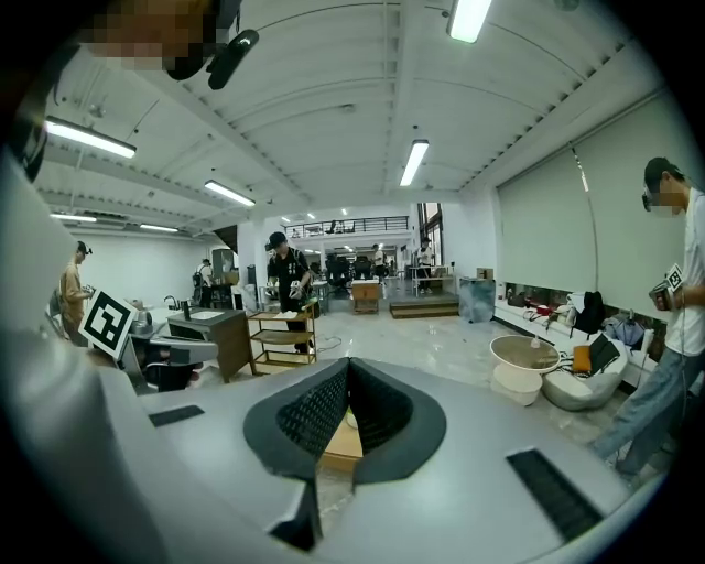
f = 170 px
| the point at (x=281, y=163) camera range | 211 cm |
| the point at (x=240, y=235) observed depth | 410 cm |
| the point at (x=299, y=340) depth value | 149 cm |
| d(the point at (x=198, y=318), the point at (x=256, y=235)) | 332 cm |
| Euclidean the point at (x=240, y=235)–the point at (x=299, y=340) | 409 cm |
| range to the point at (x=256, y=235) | 392 cm |
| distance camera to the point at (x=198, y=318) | 116 cm |
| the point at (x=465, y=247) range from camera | 328 cm |
